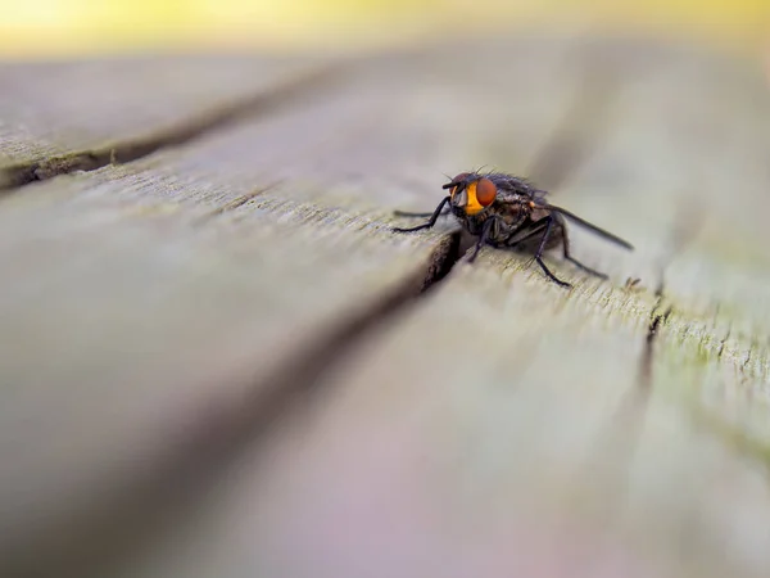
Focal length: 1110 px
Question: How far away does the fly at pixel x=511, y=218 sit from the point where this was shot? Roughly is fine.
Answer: 5 cm

